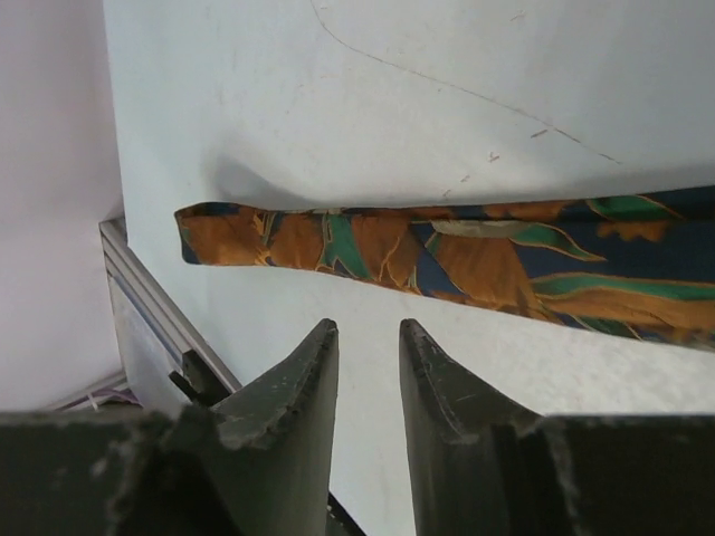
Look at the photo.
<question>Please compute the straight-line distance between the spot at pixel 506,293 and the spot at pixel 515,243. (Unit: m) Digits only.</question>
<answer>0.019</answer>
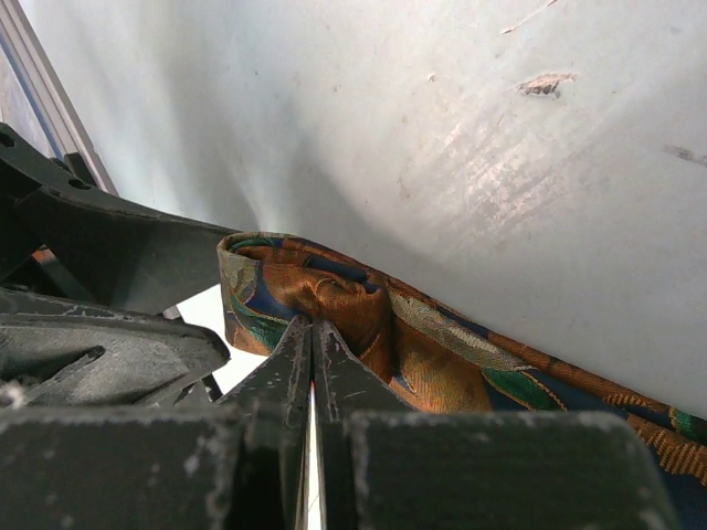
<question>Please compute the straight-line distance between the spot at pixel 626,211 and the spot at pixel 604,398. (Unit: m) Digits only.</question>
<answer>0.040</answer>
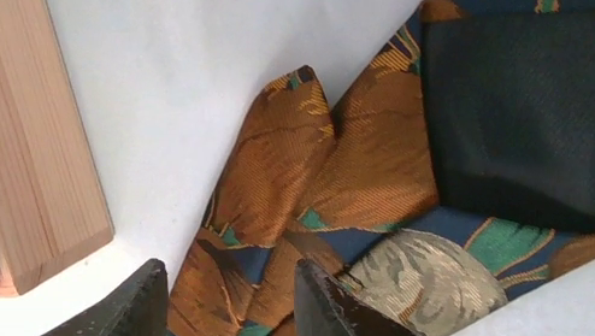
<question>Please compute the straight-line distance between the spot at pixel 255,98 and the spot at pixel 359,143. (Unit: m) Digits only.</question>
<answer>0.036</answer>
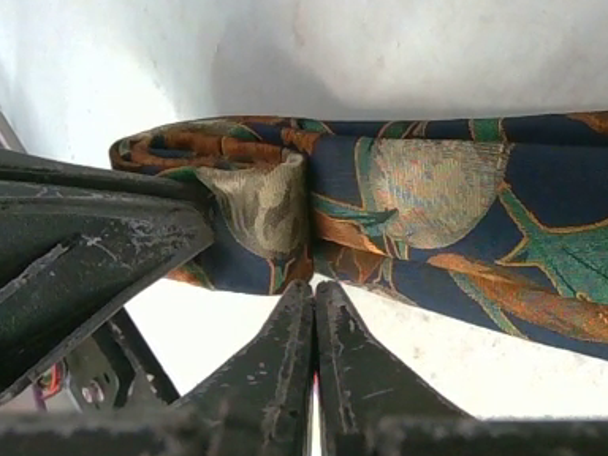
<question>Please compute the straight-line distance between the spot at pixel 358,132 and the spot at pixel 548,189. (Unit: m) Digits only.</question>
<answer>0.057</answer>
